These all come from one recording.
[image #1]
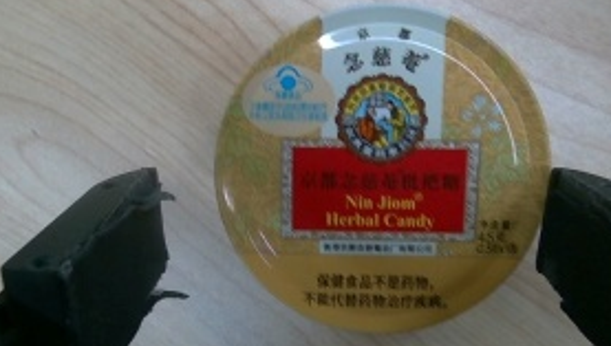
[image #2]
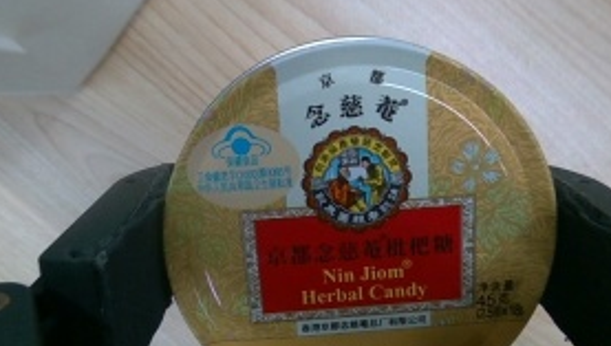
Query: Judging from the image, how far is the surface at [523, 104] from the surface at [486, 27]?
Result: Approximately 3.6 centimeters.
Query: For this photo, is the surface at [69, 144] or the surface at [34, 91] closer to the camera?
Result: The surface at [34, 91].
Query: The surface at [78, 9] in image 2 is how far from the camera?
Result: Approximately 16.5 centimeters.
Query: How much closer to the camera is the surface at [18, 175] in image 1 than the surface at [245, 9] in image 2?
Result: 7.6 centimeters.
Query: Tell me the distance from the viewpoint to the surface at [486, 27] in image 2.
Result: Approximately 19.7 centimeters.
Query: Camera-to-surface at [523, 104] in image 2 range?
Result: Approximately 20.0 centimeters.
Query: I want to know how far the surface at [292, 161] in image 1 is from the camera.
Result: Approximately 9.8 centimeters.
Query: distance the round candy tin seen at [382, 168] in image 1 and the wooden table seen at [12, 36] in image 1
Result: Approximately 9.9 centimeters.
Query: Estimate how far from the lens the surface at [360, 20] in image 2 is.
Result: Approximately 20.0 centimeters.
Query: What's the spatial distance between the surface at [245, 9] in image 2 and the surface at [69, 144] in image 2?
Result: Approximately 10.0 centimeters.
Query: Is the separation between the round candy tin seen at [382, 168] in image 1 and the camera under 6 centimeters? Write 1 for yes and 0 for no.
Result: 0
